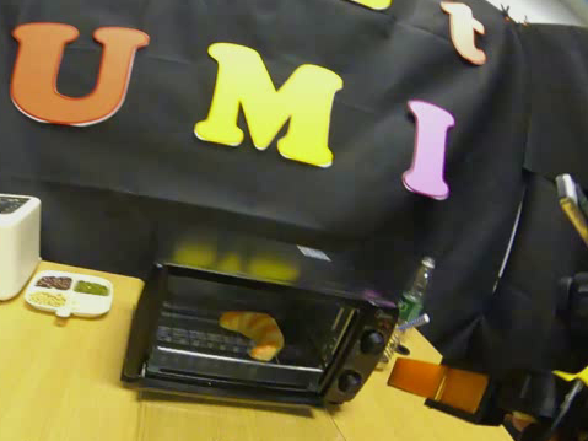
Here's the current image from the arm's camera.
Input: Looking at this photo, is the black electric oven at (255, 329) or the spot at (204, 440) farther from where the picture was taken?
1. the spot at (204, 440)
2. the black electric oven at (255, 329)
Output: 2.
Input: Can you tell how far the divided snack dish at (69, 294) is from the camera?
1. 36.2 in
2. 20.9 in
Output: 2.
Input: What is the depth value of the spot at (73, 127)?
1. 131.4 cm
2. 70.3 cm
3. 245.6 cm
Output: 2.
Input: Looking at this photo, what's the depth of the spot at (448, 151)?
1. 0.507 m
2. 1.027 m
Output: 2.
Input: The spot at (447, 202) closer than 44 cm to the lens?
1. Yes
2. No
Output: 2.
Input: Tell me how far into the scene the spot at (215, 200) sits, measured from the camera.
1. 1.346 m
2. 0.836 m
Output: 2.
